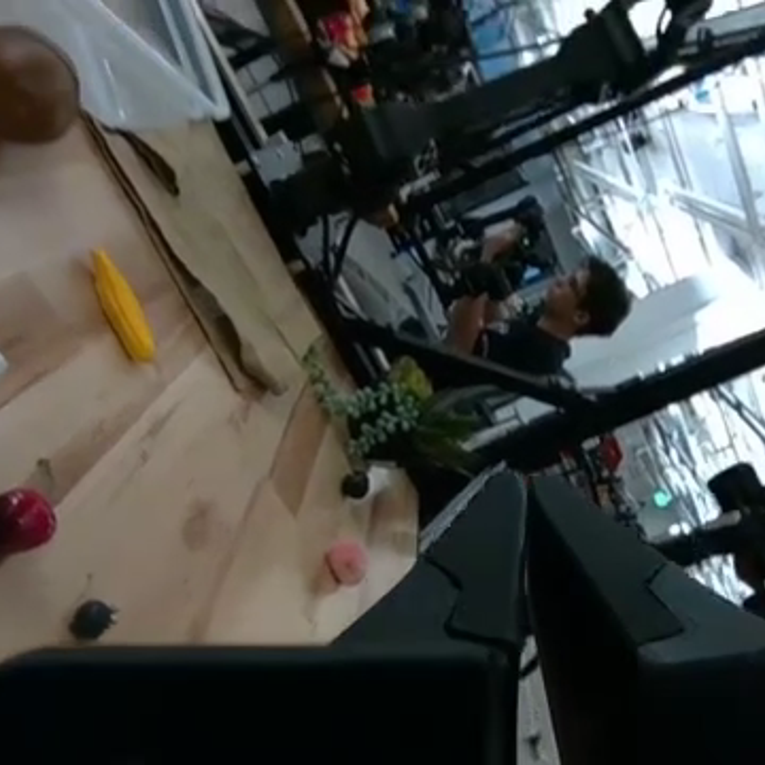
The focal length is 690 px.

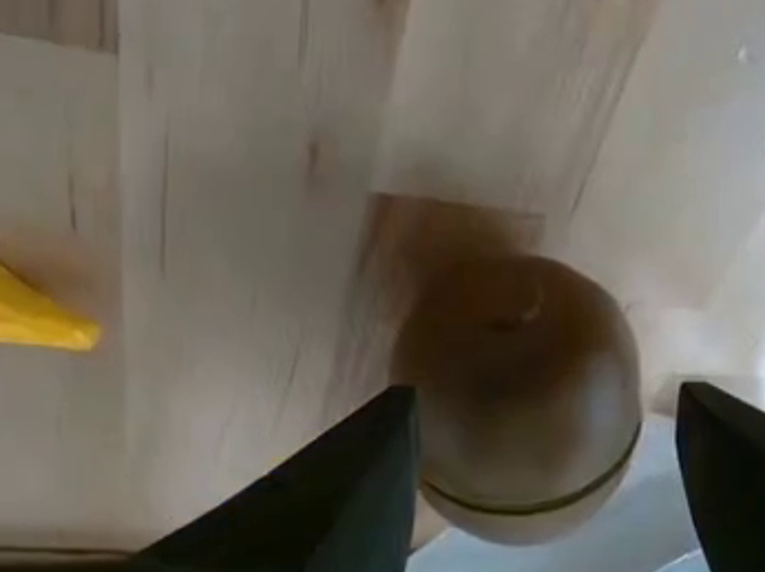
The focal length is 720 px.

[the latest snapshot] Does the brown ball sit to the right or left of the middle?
Right
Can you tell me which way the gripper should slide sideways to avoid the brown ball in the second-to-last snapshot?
Right
